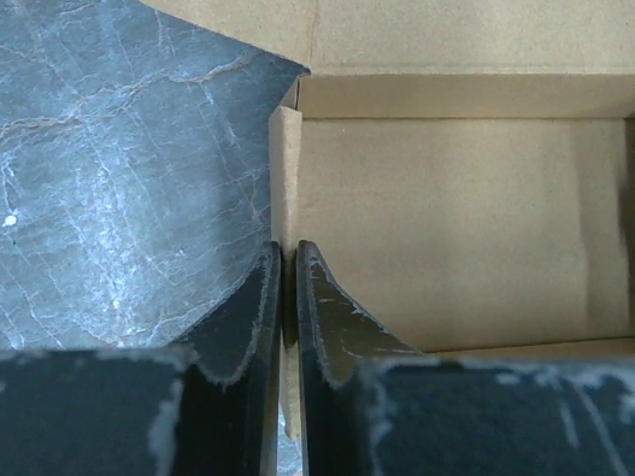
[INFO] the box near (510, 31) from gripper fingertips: 8.6 cm
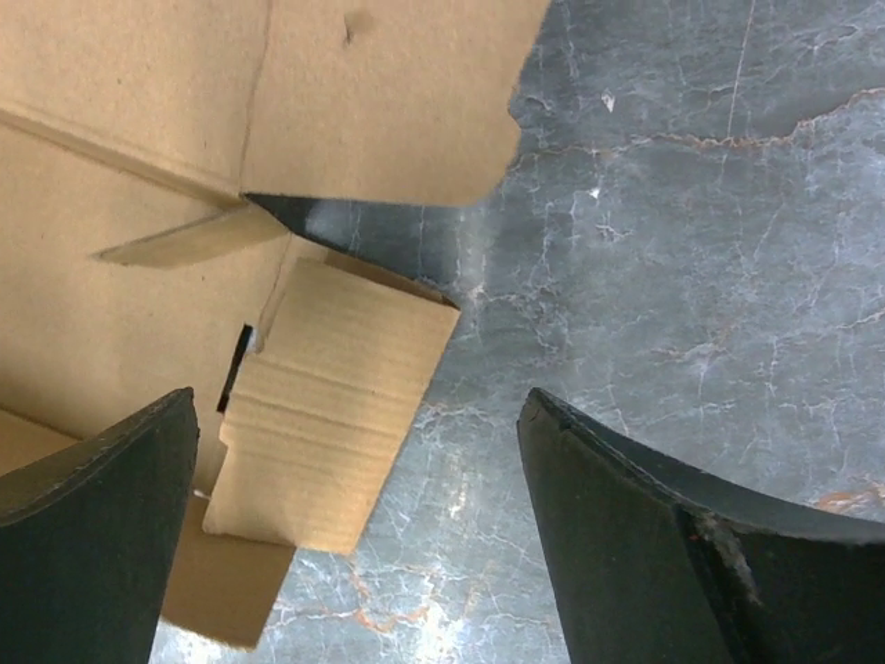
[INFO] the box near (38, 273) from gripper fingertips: 10.7 cm
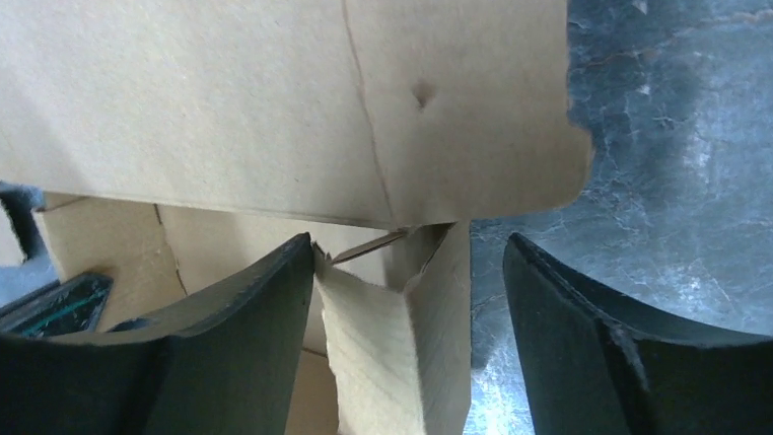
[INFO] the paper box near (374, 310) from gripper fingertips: 2.9 cm
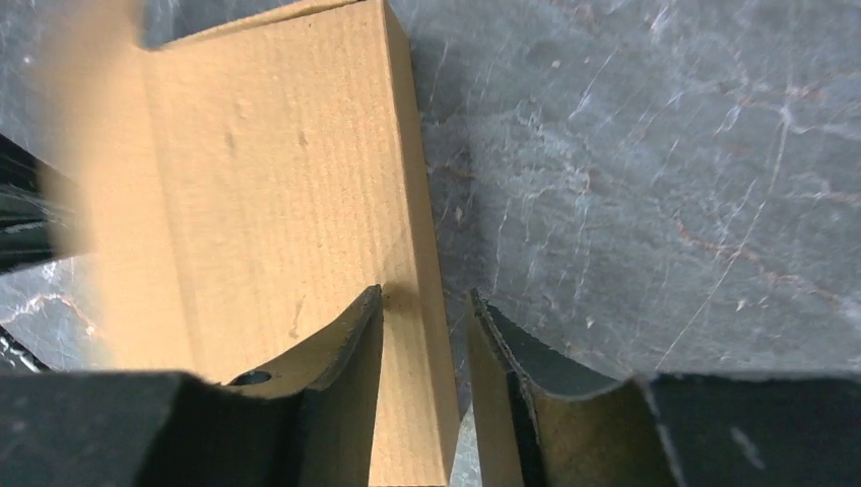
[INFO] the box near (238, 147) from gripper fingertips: 9.0 cm
